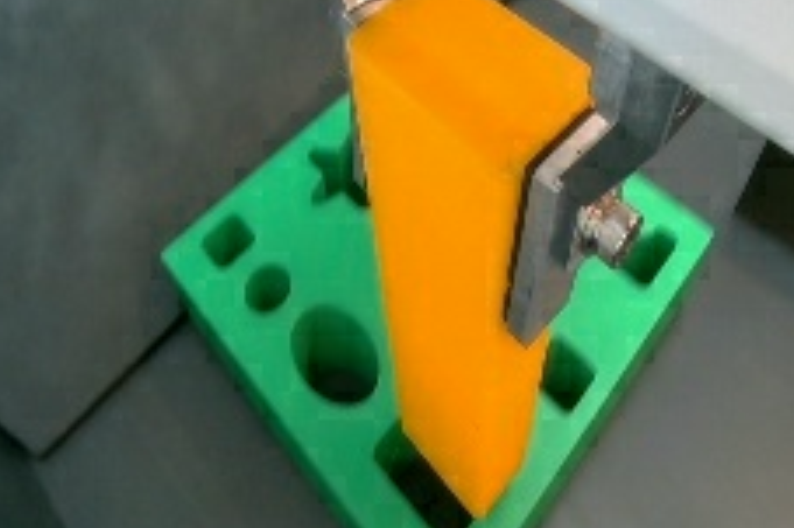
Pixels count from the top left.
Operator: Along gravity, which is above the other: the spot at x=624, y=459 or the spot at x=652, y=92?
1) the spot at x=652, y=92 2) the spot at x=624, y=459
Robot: 1
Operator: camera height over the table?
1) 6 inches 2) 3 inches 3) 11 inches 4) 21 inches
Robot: 3
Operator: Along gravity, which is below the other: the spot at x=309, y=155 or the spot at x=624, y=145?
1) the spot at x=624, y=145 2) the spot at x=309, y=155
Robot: 2
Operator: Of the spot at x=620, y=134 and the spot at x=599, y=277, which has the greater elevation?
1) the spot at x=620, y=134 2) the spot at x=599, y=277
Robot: 1
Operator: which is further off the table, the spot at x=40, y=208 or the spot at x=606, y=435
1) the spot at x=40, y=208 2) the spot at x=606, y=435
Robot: 1
